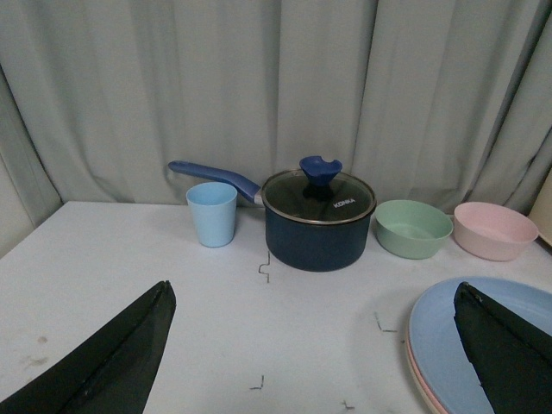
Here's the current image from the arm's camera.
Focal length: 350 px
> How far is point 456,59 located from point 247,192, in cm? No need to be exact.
About 36cm.
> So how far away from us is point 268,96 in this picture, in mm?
About 518mm.
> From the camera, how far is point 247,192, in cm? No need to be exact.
About 54cm.
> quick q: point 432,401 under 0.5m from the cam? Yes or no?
Yes.
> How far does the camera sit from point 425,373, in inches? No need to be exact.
About 13in.
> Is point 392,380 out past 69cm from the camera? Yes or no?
No.
